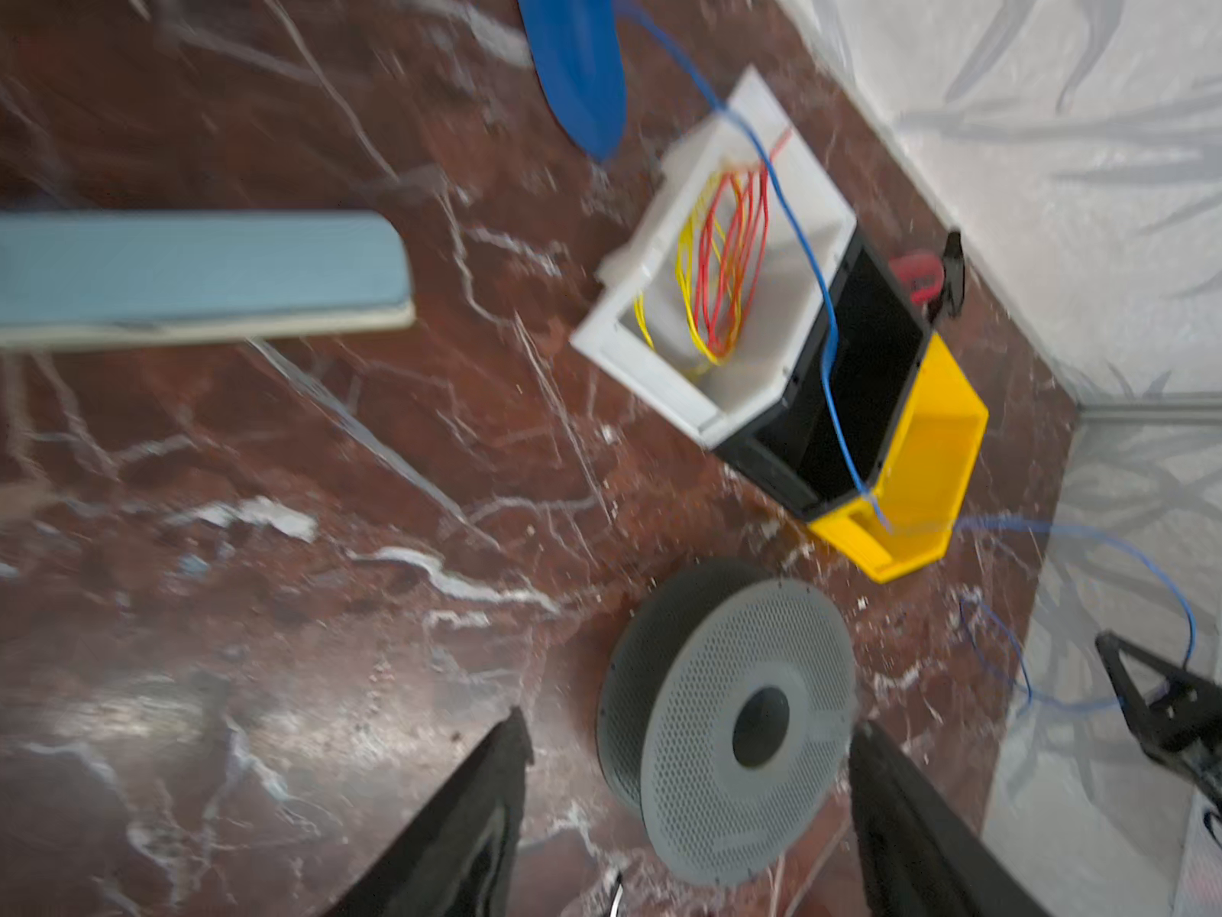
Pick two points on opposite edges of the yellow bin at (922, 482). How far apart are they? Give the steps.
Physical size ~ 18.6 cm
Edge pixels: (858, 566), (972, 389)
Size in the image = sqrt((972 - 858)**2 + (566 - 389)**2) = 211 px
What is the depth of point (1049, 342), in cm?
76.1
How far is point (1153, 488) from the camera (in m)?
0.767
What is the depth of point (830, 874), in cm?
52.6
